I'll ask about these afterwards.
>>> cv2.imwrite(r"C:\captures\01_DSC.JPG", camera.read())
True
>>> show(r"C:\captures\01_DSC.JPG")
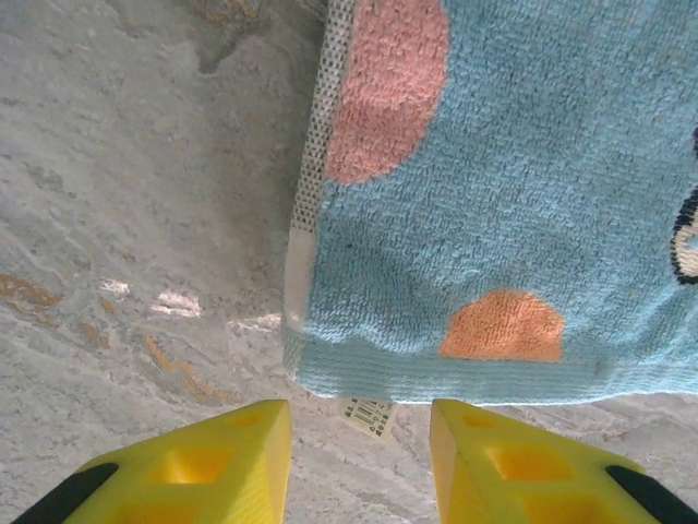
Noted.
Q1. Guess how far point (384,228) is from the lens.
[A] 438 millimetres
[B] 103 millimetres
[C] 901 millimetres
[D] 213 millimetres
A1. [B] 103 millimetres

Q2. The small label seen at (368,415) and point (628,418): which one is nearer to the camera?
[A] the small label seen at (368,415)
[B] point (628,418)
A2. [A] the small label seen at (368,415)

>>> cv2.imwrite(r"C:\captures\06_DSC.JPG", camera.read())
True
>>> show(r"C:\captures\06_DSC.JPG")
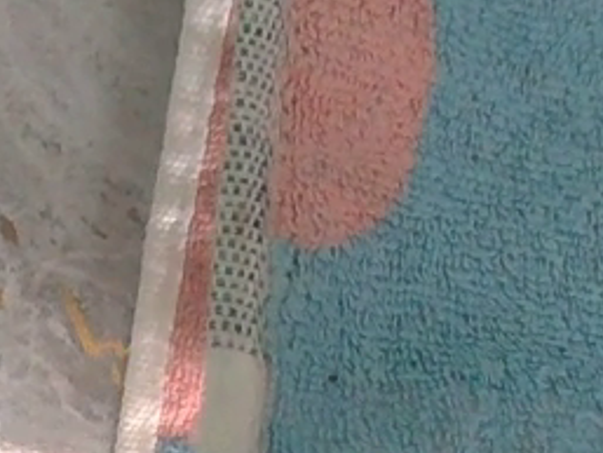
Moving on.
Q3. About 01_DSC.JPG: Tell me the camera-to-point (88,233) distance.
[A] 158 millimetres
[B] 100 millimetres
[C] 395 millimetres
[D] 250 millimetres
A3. [B] 100 millimetres

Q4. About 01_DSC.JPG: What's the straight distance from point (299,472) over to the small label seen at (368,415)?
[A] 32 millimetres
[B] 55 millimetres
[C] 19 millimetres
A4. [A] 32 millimetres

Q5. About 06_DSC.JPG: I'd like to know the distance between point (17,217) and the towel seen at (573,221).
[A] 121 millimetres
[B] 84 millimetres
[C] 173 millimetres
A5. [B] 84 millimetres

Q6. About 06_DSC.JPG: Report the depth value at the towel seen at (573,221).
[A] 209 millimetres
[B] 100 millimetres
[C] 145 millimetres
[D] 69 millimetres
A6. [C] 145 millimetres

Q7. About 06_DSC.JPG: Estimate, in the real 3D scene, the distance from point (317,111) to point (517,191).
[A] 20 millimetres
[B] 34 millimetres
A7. [B] 34 millimetres

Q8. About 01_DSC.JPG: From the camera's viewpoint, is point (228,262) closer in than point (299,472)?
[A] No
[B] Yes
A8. [B] Yes

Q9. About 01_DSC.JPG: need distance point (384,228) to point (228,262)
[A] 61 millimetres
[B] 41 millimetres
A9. [B] 41 millimetres

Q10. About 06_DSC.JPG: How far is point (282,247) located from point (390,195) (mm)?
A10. 19 millimetres

